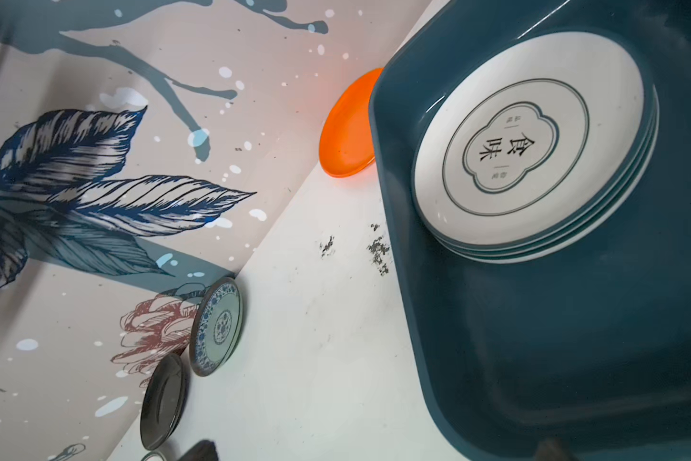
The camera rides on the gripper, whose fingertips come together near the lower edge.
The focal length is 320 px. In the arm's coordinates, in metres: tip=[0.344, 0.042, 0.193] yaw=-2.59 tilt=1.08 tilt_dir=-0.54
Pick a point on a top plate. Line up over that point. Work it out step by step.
Top plate: pixel (533, 132)
Spot straight below the gripper: (514, 442)
Offset right in the picture ≈ 0.044 m
Offset up in the picture ≈ 0.207 m
Picture right, in the arm's axes = (cos(yaw), sin(yaw)) = (cos(-2.59), sin(-2.59)) = (-0.852, -0.524)
Picture up, in the arm's axes = (-sin(yaw), cos(yaw)) = (0.524, -0.852)
Move = offset right · picture right + offset up · picture up = 0.044 · (-0.852, -0.524) + 0.207 · (0.524, -0.852) = (0.071, -0.199) m
New position = tip + move = (0.344, 0.042) + (0.071, -0.199) = (0.415, -0.157) m
Distance to move = √(0.071² + (-0.199)²) = 0.211 m
Lined up before the move (within 0.02 m)? 0.211 ≥ 0.02, so no
